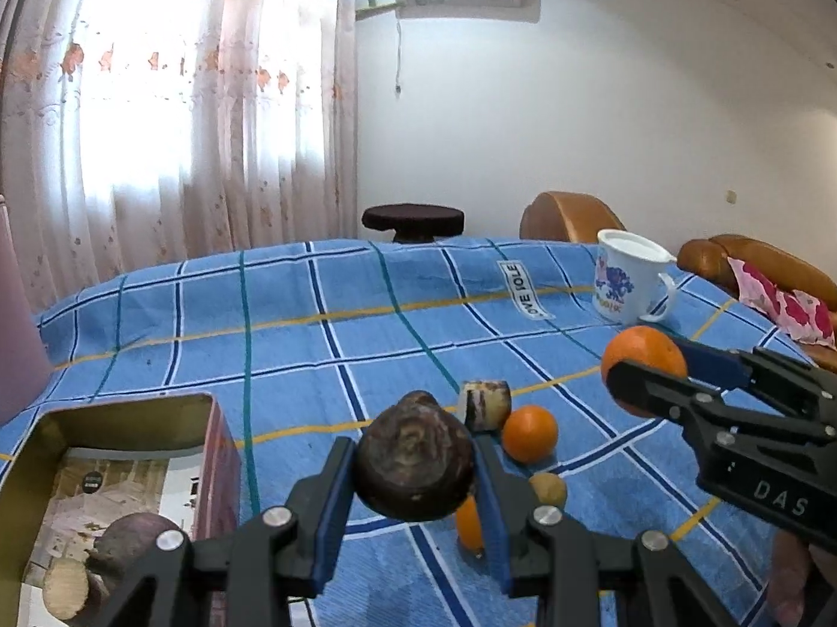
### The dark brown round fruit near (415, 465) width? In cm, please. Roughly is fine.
Approximately 4 centimetres.

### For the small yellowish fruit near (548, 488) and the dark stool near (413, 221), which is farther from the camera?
The dark stool.

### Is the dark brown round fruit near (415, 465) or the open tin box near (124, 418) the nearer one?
The dark brown round fruit.

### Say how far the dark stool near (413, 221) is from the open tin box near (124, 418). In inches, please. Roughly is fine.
Approximately 76 inches.

